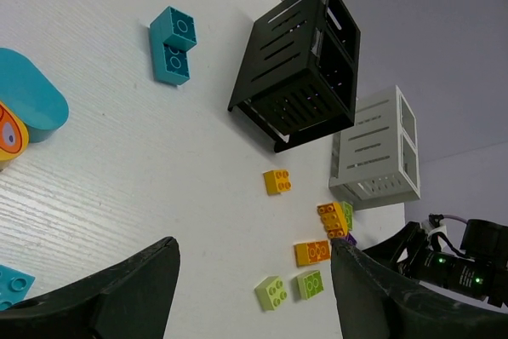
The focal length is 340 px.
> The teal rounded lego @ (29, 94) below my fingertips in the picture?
no
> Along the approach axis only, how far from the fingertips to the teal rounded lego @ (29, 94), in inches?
5.2 inches
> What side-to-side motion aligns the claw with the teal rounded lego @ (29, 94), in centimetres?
left 16.6 centimetres
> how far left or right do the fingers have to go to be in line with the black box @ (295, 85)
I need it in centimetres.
right 3.9 centimetres
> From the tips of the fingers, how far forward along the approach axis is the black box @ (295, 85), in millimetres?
281 millimetres
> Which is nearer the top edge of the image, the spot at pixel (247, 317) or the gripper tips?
the gripper tips
